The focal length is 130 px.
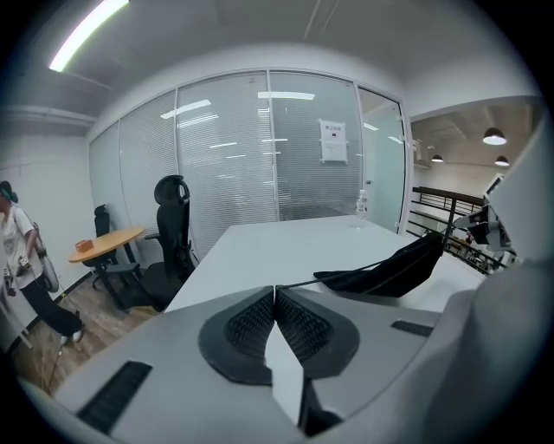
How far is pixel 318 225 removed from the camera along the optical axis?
806 millimetres

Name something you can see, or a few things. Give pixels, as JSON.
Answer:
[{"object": "bag", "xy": [390, 268]}, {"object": "string", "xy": [301, 284]}]

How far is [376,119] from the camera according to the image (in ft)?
4.234

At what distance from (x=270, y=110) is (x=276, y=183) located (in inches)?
30.90

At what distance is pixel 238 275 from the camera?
1.328 ft

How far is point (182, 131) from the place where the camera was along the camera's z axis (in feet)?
3.539

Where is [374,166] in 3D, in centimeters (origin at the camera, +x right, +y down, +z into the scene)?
(147.8, -82.8, 157.0)

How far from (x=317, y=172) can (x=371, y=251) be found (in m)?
1.101

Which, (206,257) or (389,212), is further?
(389,212)

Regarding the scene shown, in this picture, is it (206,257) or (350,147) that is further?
(350,147)

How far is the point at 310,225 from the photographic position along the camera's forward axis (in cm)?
83.8

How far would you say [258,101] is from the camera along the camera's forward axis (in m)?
1.075

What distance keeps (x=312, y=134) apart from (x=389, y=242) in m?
1.260

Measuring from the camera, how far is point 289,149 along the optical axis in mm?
1247

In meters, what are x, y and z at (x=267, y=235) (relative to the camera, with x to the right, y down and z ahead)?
(-0.038, 0.076, 0.723)

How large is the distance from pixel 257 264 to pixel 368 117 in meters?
2.263

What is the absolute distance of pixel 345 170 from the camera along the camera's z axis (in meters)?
1.348
